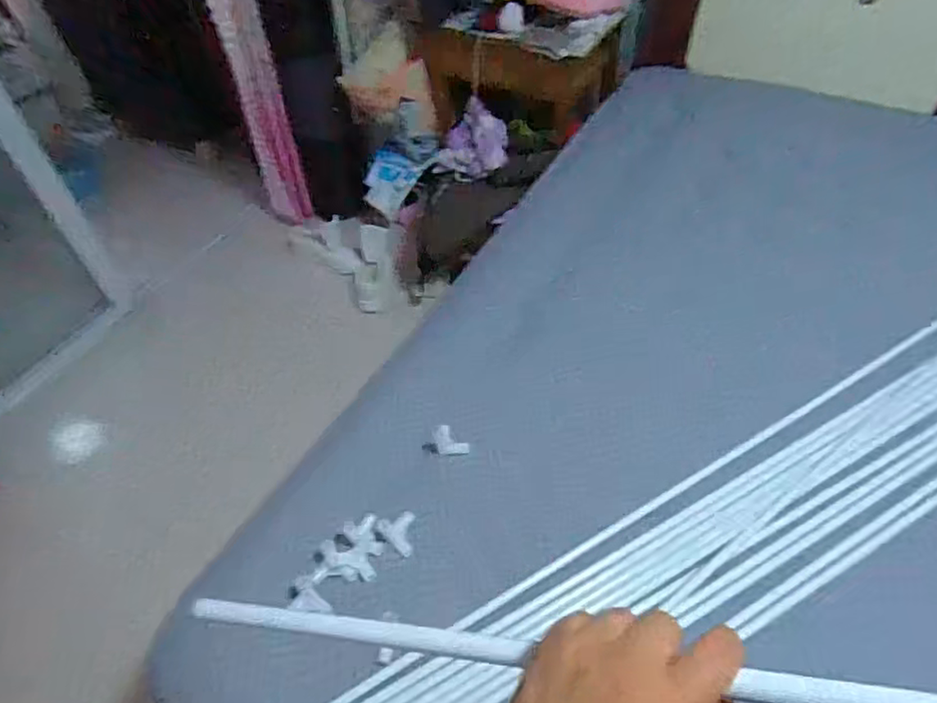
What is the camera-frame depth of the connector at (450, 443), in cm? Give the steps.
Opposite edges: (434, 443), (469, 443)
Real span across the view ≈ 6.0 cm
Span in pixels = 469 - 434 = 35 px
Focal length ≈ 620 px
Depth = focal length × real span / span in pixels = 620 × 6.0 / 35 = 106.3 cm
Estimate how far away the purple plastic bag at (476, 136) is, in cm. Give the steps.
Opposite edges: (478, 98), (438, 164)
Real span across the view ≈ 23.2 cm
Span in pixels = √((478 - 438)² + (164 - 98)²) = 77 px
Depth = focal length × real span / span in pixels = 620 × 23.2 / 77 = 186.8 cm
